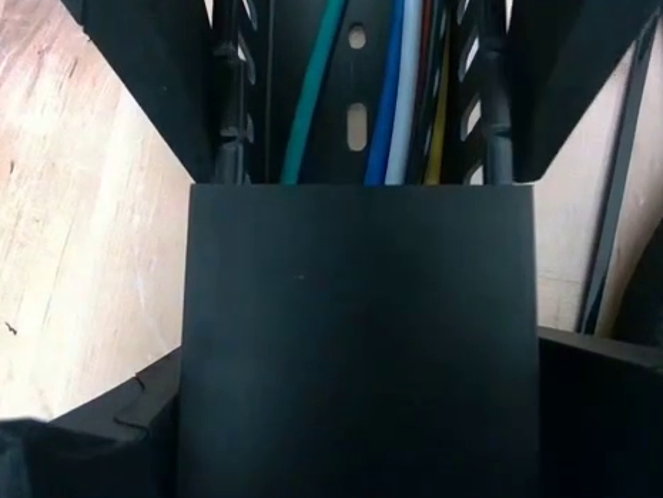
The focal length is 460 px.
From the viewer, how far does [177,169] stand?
0.12 meters

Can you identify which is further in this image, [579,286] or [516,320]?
[579,286]

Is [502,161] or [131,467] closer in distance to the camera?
[131,467]

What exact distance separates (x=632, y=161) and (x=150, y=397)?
0.12m

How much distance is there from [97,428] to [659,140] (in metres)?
0.14

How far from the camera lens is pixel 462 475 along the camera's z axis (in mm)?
61

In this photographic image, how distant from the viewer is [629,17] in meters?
0.06

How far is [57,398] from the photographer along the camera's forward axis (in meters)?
0.12

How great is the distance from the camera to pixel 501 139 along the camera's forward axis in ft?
0.24

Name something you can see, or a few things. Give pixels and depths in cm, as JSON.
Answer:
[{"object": "cover", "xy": [365, 337], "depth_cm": 6.4}]

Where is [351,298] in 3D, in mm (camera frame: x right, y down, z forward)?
(3, 7, 65)

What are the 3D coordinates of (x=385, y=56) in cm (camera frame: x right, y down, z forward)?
(1.4, -4.9, 11.9)

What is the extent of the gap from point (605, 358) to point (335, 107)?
84 millimetres

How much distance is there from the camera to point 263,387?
0.208 ft

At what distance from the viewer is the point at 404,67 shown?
0.373 feet

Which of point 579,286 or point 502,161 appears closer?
point 502,161

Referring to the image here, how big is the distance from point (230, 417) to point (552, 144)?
2.58 inches

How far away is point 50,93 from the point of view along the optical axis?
13.0 cm
